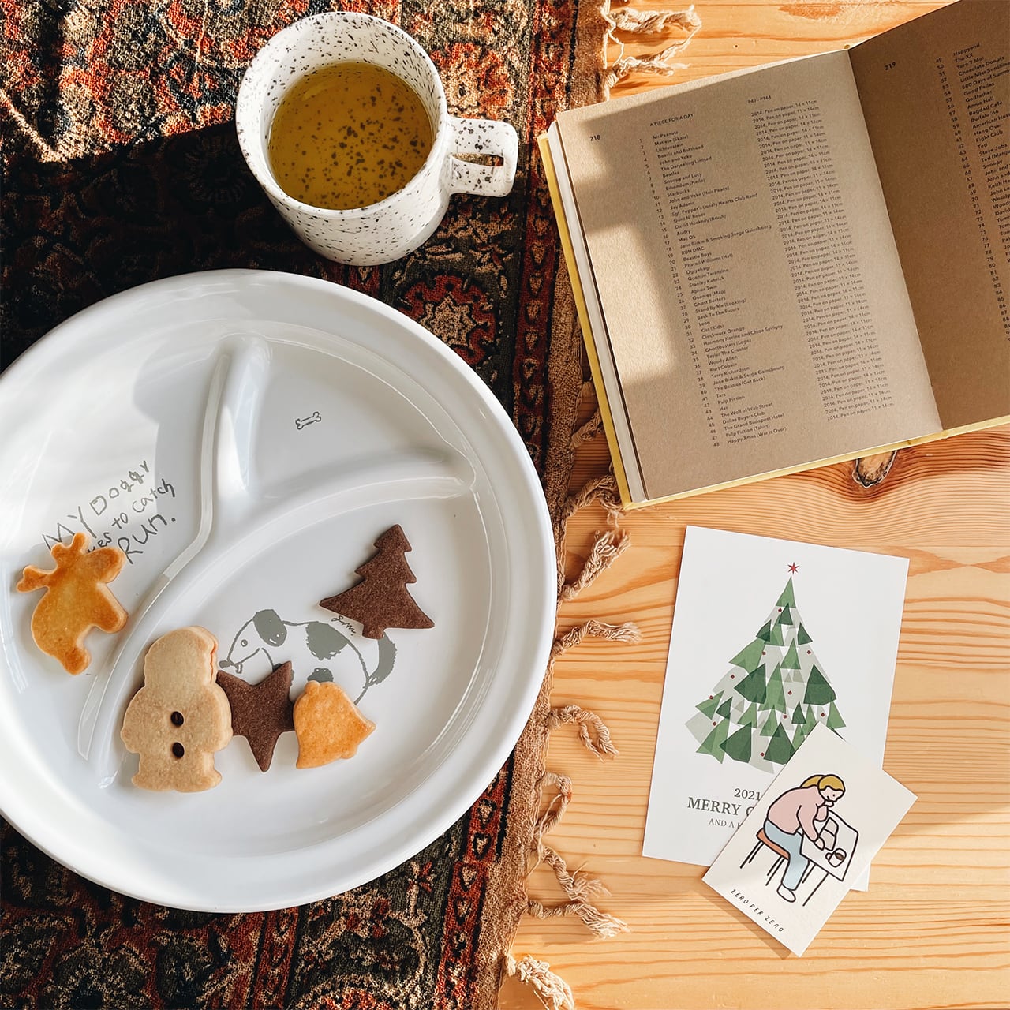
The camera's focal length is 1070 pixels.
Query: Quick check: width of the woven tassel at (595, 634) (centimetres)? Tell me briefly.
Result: In reality, the woven tassel at (595, 634) is 1.0cm wide.
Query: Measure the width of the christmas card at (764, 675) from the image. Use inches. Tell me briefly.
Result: Width-wise, the christmas card at (764, 675) comes in at 4.5in.
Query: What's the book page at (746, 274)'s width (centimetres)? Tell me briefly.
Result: For the book page at (746, 274), the width is 13.4cm.
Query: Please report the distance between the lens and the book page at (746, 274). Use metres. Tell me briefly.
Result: The camera is separated from the book page at (746, 274) by 0.479m.
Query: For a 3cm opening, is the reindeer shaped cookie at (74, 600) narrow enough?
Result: no
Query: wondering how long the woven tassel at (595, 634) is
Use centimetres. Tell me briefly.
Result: Based on the photo, the length of the woven tassel at (595, 634) is estimated at 4.2cm.
